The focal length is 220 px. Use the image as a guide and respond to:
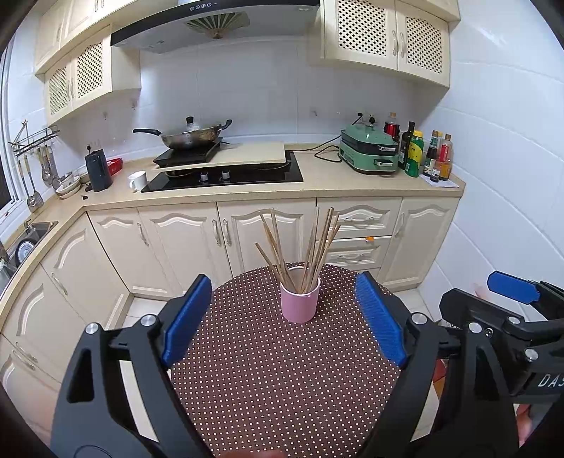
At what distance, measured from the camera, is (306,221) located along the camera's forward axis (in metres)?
0.916

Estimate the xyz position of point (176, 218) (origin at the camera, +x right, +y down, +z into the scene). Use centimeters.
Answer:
(-46.8, -4.4, 88.4)

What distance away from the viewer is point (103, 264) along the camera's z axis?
0.975 m

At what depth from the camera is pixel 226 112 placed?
1.144m

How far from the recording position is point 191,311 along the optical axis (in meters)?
0.087

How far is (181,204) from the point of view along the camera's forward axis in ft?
2.760

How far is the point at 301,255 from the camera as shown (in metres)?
1.032

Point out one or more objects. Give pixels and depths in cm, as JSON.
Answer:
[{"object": "kitchen counter", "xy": [318, 183], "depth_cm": 86.8}, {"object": "green cooker", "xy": [369, 155], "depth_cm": 88.5}, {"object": "hob", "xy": [226, 176], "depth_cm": 89.1}, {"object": "round brown dotted table", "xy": [282, 381], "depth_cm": 34.6}, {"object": "wok", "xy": [190, 135], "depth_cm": 86.1}, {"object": "pink cup", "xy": [300, 303], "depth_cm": 41.5}]

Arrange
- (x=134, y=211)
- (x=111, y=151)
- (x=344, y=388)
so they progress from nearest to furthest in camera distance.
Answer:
(x=344, y=388)
(x=134, y=211)
(x=111, y=151)

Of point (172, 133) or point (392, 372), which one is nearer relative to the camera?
point (392, 372)

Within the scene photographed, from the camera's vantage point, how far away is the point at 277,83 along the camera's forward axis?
3.456ft

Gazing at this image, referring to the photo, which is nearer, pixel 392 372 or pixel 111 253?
pixel 392 372

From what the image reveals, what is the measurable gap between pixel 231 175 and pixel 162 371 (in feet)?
3.119

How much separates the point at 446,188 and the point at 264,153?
925 mm

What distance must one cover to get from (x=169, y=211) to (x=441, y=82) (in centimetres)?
154.7

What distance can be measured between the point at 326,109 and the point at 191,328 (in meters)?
1.344

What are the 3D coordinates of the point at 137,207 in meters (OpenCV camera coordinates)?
(-0.666, -0.089, 0.839)

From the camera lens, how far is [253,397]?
1.040ft
